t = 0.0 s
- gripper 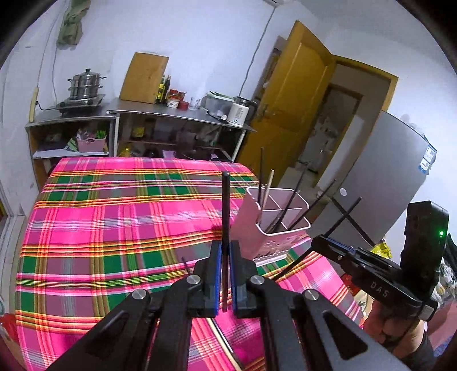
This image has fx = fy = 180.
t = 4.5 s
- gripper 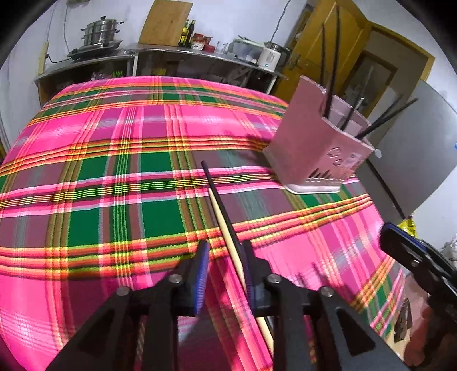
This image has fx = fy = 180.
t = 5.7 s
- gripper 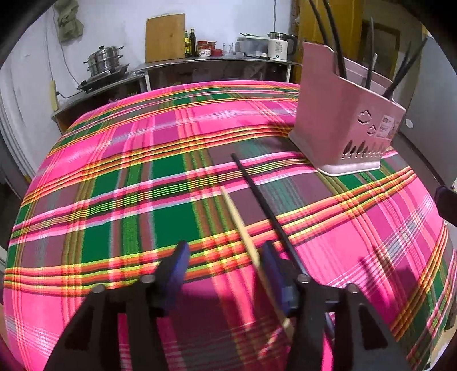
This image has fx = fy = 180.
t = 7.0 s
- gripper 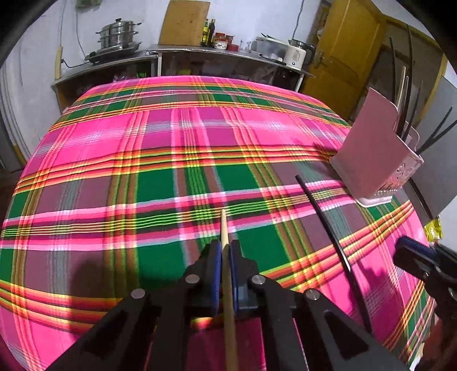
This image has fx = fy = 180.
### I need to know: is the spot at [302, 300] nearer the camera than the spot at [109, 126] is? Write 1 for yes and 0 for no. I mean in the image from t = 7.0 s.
1

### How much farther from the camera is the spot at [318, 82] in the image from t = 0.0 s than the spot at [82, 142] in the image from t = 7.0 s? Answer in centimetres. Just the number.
127.0

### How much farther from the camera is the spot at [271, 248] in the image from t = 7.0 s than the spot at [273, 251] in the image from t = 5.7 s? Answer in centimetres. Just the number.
3.1

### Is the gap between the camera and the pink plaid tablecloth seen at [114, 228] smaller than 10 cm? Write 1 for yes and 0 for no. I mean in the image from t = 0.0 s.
0

